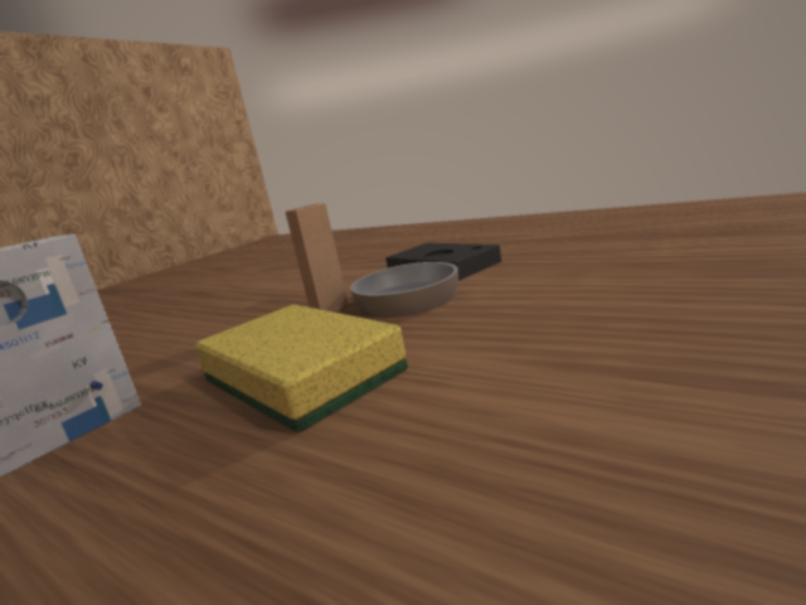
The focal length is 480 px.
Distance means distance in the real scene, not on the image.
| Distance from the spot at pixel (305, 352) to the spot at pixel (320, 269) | 142 millimeters |
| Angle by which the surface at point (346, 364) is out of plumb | 1 deg |
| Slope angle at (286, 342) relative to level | 0 deg |
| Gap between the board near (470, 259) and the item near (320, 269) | 86 millimeters |
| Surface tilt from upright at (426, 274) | 12 deg |
